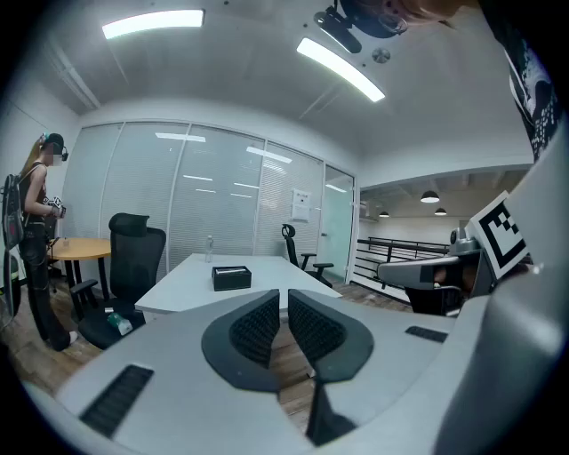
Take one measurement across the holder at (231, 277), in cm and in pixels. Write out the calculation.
Physical size: about 20.3 cm
Edges: (212, 279), (251, 277)
Size in the image = sqrt((251 - 212)^2 + (279 - 277)^2) = 39 px
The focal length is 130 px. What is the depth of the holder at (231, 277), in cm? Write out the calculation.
Distance from the camera = focal length * physical size / size in the image = 130 * 20.3 / 39 = 67.7 cm
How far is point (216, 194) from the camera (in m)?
1.56
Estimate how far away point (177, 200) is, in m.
1.37
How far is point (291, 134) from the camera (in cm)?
196.4
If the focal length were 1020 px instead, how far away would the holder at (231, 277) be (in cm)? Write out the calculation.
Distance from the camera = focal length * physical size / size in the image = 1020 * 20.3 / 39 = 530.9 cm
